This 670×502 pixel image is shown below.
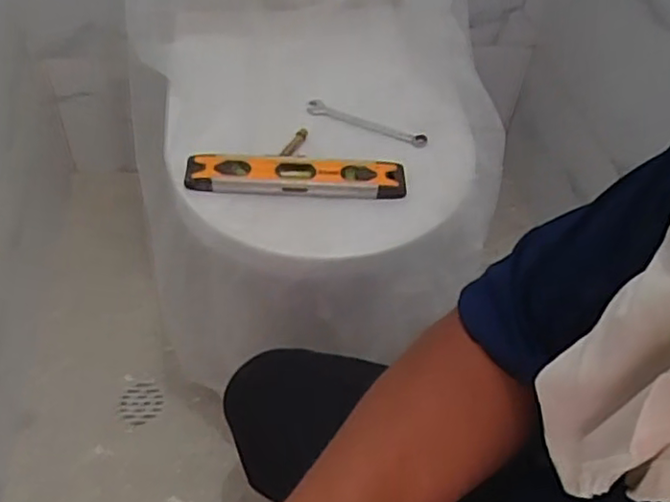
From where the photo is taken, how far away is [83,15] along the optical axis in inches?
41.13

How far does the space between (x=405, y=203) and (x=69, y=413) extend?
0.598 metres

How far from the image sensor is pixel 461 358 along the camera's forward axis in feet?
1.322

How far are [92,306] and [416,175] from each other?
0.584 meters

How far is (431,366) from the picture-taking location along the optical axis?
404mm

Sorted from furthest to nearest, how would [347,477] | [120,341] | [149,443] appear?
[120,341] > [149,443] > [347,477]

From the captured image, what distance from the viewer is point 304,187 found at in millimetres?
646

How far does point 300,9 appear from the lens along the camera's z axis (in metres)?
0.832

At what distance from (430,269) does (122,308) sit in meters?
0.567

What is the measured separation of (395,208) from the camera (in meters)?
0.654

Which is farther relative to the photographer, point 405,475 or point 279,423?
point 279,423

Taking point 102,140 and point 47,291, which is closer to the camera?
point 47,291

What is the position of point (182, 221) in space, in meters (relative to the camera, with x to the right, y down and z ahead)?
(-0.158, -0.031, 0.661)

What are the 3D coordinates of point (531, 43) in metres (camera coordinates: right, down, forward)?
(0.360, -0.382, 1.226)

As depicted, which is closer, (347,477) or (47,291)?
(347,477)

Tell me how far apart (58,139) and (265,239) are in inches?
27.77

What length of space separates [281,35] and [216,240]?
380 mm

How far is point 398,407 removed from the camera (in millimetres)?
388

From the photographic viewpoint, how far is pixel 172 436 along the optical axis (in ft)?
2.960

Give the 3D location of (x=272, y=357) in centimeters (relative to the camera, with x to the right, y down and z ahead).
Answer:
(-6.8, 11.6, 69.8)

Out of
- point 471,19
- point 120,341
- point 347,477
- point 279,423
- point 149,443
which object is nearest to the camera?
point 347,477

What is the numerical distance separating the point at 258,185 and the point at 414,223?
0.157 meters

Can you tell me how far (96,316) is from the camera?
3.247 ft
